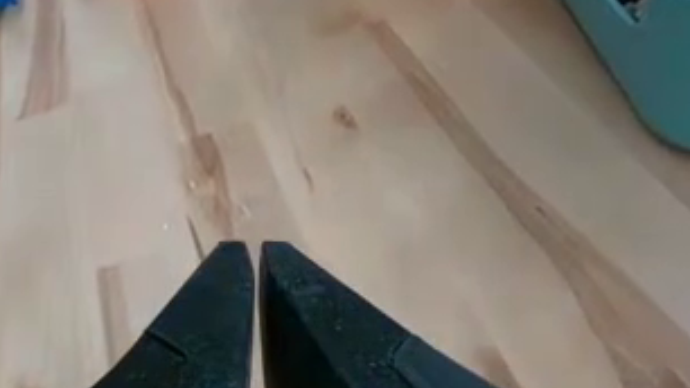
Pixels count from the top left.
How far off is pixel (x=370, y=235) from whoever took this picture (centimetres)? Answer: 29.9
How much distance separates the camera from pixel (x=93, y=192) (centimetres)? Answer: 33.1
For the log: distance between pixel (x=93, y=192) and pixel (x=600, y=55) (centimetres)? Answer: 23.4
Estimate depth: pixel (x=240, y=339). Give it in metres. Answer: 0.074
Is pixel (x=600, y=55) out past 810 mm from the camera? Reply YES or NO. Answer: NO
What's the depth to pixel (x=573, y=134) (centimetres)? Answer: 32.6
